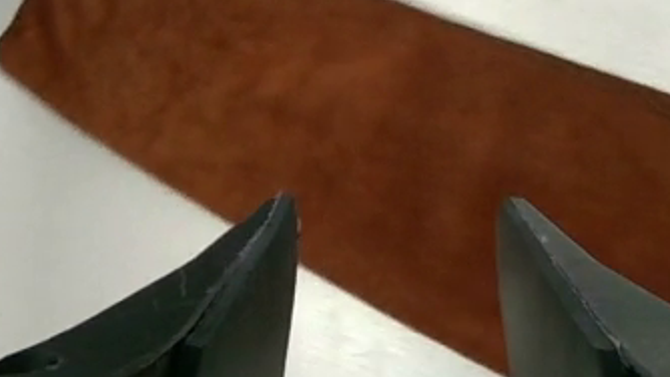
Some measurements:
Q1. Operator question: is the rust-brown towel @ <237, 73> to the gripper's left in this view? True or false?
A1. True.

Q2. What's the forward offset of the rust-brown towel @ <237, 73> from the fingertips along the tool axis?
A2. Around 0.220 metres.

